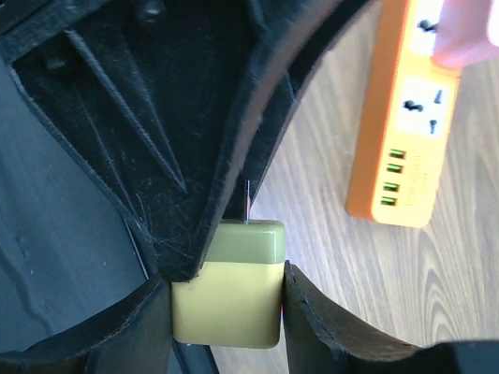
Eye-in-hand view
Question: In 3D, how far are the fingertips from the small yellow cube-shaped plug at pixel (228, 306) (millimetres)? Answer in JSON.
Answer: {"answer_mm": 25}

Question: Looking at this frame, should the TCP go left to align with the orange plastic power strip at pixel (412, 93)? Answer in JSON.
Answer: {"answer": false}

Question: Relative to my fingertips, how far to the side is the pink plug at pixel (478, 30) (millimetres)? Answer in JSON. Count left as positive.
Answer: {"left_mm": -134}

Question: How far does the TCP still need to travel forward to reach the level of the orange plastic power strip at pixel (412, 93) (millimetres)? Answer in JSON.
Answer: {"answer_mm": 133}

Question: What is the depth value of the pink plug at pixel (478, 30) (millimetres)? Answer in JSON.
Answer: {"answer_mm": 199}

